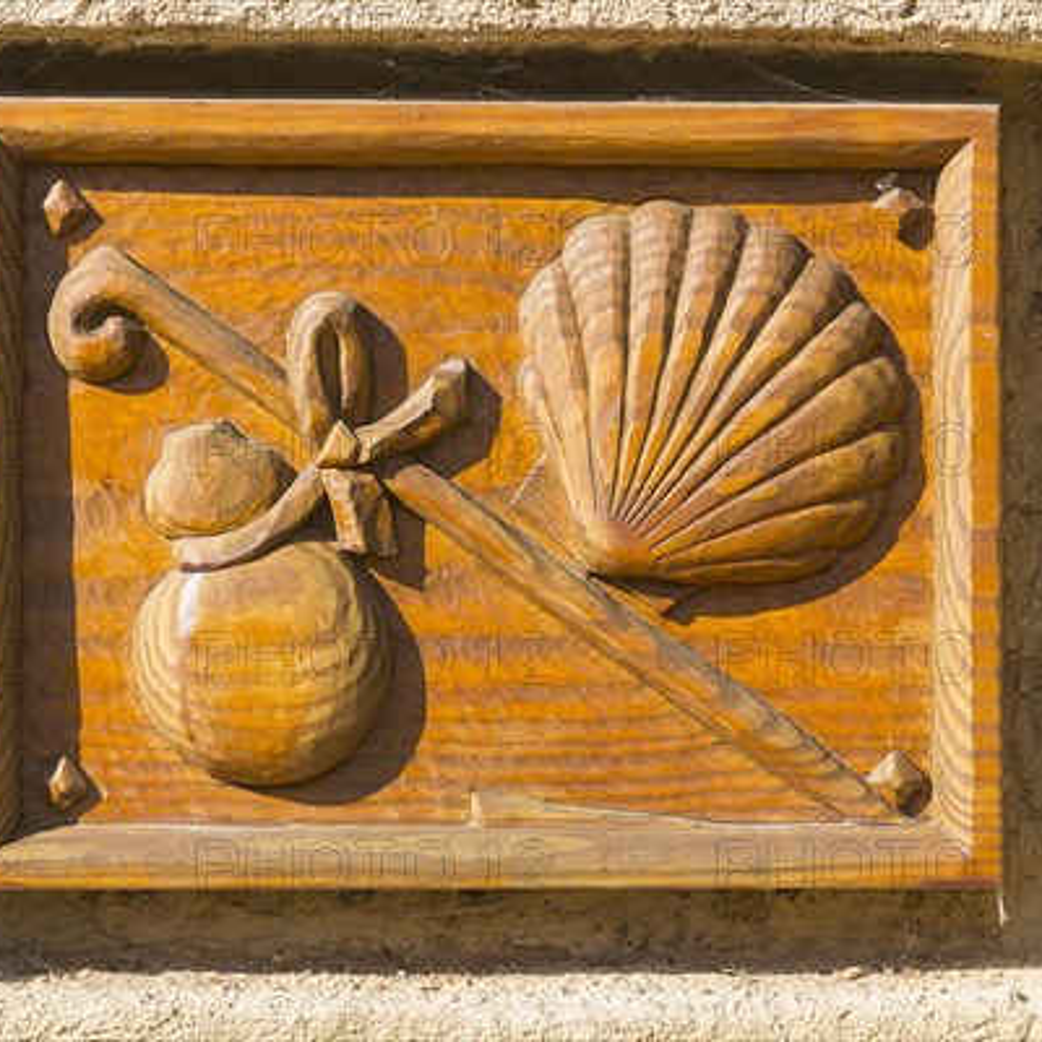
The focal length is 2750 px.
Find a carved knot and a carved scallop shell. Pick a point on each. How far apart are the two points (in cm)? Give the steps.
Carved knot: pixel (337, 438), depth ≈ 104.1 cm
Carved scallop shell: pixel (709, 397), depth ≈ 104.7 cm
Gap in the image plane ≈ 14.3 cm
Depth gap = 104.7 − 104.1 = 0.6 cm
Straight-line distance = √(gap in the image plane² + depth gap²) = √(14.3² + 0.6²) = 14.3 cm
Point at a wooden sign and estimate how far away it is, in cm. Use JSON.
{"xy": [480, 491], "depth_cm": 105.8}
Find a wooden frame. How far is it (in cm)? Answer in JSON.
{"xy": [504, 827], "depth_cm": 105.0}
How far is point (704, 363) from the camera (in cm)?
104.8
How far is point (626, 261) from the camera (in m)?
1.052
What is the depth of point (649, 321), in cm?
104.5
